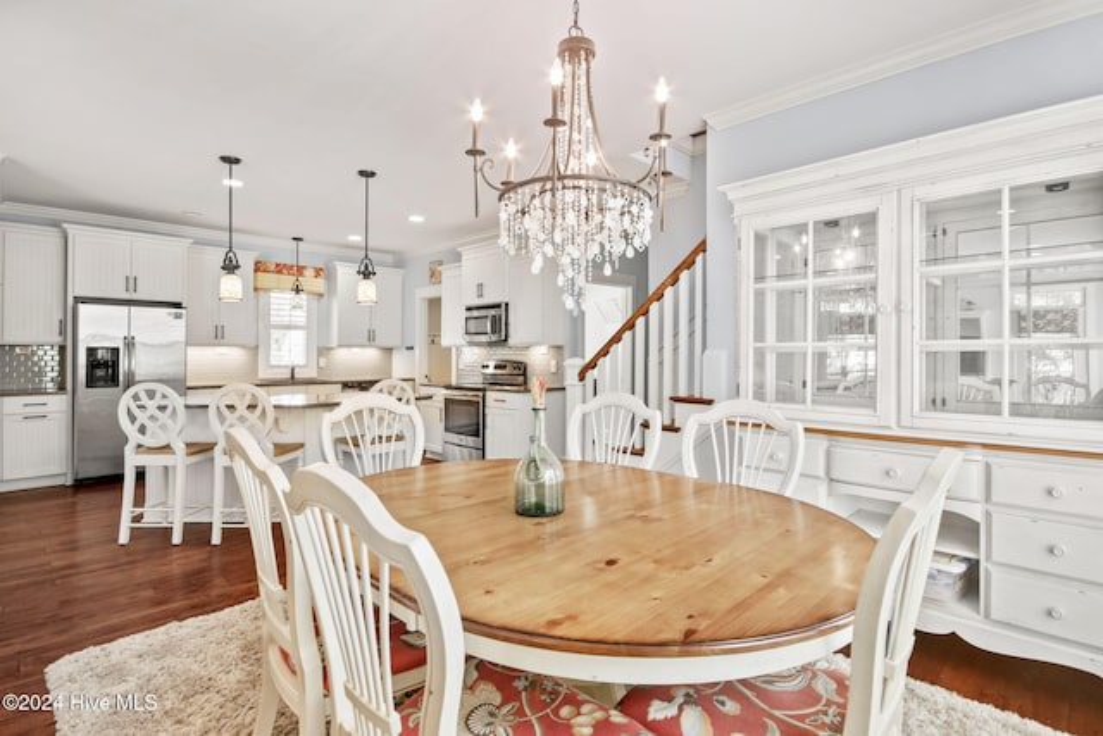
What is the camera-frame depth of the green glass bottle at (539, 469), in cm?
154.5
